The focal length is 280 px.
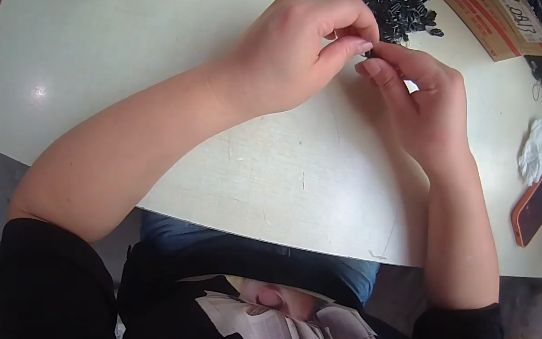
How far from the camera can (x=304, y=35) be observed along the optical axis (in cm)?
14.4

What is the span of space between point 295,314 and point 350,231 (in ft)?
0.318

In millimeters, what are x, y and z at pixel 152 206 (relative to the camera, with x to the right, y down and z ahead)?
(-109, 32, 235)

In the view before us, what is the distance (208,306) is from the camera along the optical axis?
194 millimetres

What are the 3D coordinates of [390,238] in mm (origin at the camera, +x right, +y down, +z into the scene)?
(124, 72, 263)

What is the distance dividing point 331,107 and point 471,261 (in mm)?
203

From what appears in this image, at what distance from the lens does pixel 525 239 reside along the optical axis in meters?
0.275

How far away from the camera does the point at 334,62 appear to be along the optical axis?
173 mm

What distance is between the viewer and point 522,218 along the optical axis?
269 millimetres

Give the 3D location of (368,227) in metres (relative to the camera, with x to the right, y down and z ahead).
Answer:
(0.097, 0.058, 0.259)

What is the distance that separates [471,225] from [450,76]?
0.449 ft

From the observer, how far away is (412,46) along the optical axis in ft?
0.802

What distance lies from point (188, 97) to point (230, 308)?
0.512ft

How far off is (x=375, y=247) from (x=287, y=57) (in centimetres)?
20.7

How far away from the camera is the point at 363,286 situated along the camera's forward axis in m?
0.435

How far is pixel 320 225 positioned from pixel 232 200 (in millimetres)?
85

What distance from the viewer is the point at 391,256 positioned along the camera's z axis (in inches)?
10.41

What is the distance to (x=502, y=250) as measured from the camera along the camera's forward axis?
28.9cm
